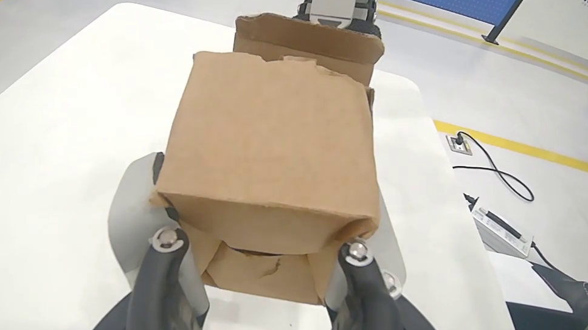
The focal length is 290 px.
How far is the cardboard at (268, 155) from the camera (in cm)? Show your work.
True span ≈ 7.3 cm
Edges: (170, 134), (376, 179)
Apparent span = √((376 - 170)² + (179 - 134)²) = 211 px
Depth = focal length · true span / apparent span = 290 · 7.3 / 211 = 10.0 cm
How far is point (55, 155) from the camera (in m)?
0.290
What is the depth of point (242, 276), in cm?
13.1
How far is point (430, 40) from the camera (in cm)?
242.2
